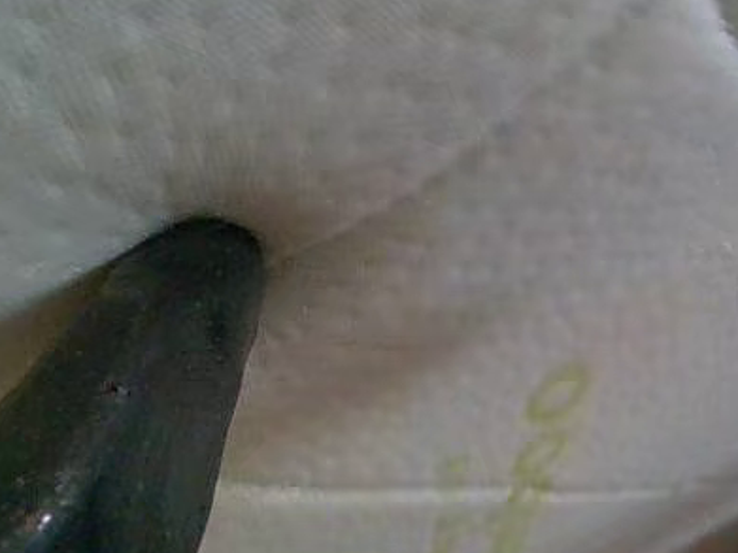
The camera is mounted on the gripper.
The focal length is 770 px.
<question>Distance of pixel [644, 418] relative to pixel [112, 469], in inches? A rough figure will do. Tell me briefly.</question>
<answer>A straight line from pixel [112, 469] to pixel [644, 418] would be 6 inches long.</answer>
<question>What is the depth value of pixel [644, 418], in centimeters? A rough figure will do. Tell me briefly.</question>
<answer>Relative to the camera, pixel [644, 418] sits at a depth of 19 centimeters.</answer>
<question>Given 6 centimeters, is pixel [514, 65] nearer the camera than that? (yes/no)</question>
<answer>No.</answer>
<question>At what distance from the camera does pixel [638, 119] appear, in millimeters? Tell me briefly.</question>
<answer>From the viewpoint of this photo, pixel [638, 119] is 98 millimeters away.</answer>
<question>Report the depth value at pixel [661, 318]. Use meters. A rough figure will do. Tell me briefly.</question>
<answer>The estimated depth of pixel [661, 318] from the camera is 0.15 meters.</answer>
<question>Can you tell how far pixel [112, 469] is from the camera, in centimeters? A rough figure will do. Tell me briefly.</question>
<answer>Measured from the camera, pixel [112, 469] is 6 centimeters away.</answer>
